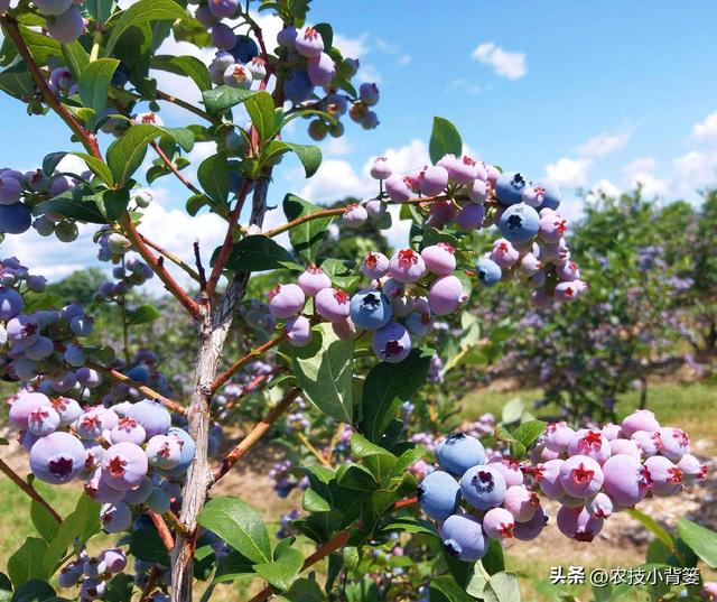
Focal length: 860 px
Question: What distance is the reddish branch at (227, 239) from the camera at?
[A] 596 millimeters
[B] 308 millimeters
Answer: B

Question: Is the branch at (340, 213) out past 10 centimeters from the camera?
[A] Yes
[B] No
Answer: A

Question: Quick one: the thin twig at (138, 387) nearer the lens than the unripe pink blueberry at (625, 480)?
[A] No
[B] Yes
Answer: A

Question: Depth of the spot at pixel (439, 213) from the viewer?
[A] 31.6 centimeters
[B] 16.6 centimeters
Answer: A

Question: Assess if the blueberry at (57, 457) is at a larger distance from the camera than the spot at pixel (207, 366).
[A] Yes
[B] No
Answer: B

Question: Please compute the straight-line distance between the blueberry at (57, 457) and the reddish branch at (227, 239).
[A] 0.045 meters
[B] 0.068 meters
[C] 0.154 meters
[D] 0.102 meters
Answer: D

